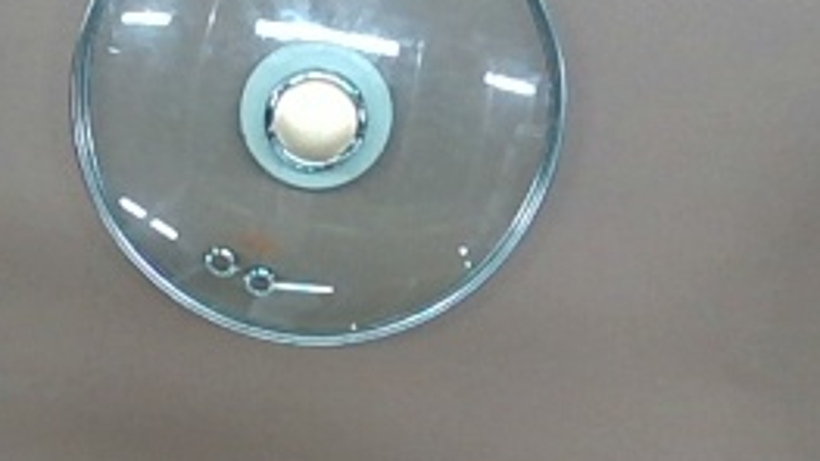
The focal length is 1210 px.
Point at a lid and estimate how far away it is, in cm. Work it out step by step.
Location: (319, 70)
Edge pixels: (73, 96), (562, 96)
Apparent size = 562 − 73 = 489 px
Actual size ≈ 23.9 cm
Depth = focal length × actual size / apparent size = 1210 × 23.9 / 489 = 59.1 cm
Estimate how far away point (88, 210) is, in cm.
60.2
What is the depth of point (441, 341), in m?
0.611
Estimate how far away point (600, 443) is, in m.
0.618
